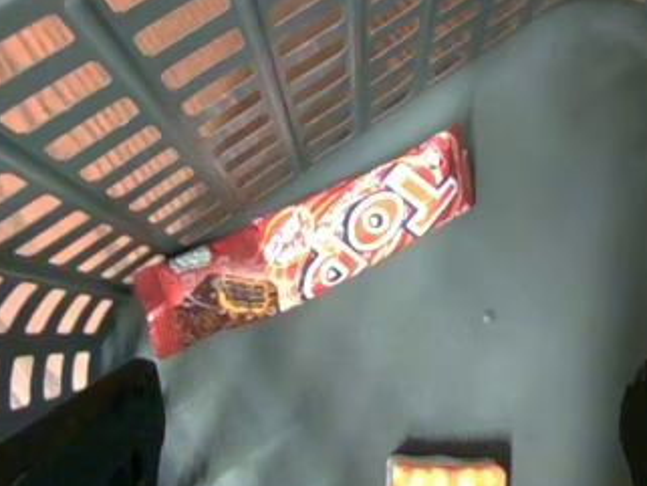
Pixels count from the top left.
the red candy bar distance along gripper axis ... 20 cm
the red candy bar sideways correction ... Left 6 cm
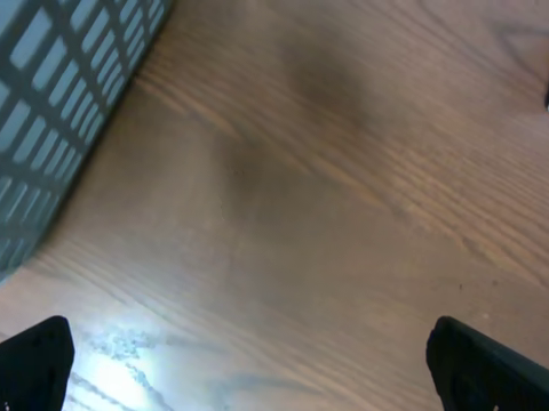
the grey basket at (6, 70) distance along gripper axis ... 9 cm
the grey basket sideways correction ... Left 10 cm
